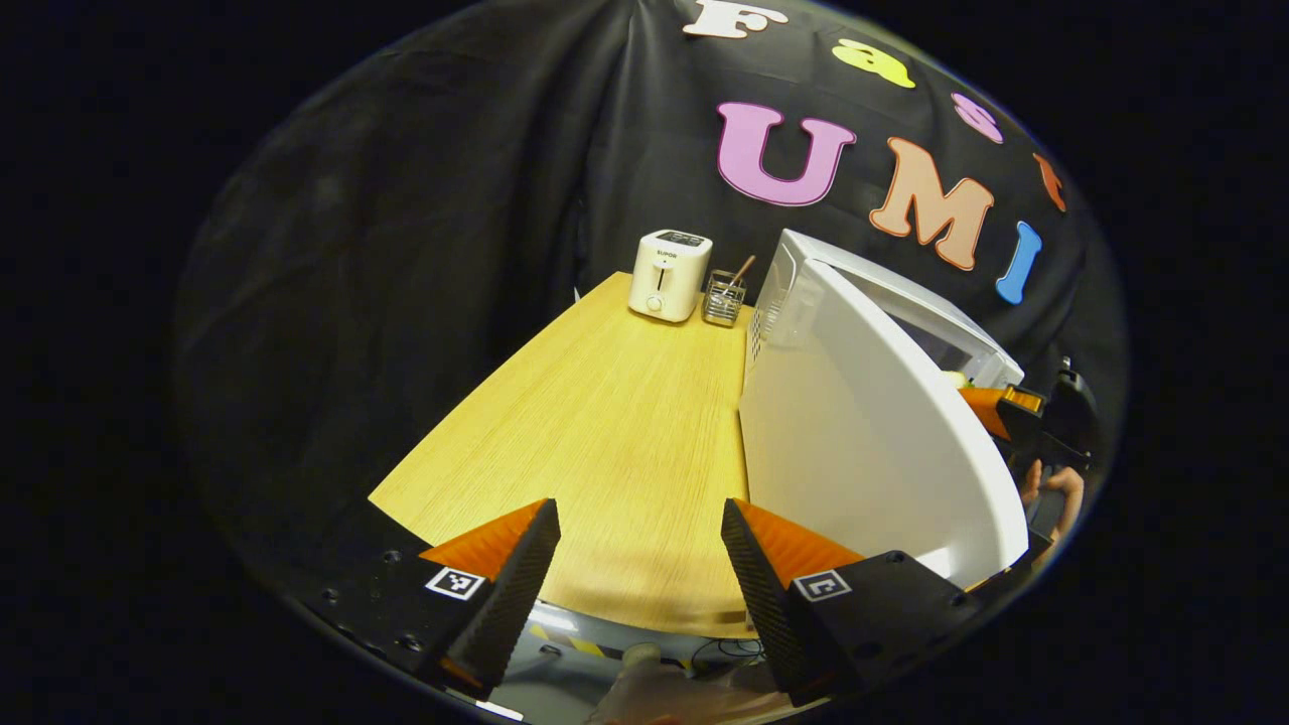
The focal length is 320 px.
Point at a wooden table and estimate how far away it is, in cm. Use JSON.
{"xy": [605, 424], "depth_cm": 38.1}
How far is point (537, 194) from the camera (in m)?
0.580
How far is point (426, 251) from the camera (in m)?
0.368
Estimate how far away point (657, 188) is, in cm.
69.6
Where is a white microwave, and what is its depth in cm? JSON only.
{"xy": [806, 291], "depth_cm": 28.8}
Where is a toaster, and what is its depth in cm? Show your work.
Pixel: (671, 276)
Opposite edges: (634, 265), (700, 283)
Apparent size = √((700 - 634)² + (283 - 265)²) = 68 px
True size ≈ 13.1 cm
Distance = focal length × true size / apparent size = 320 × 13.1 / 68 = 61.6 cm
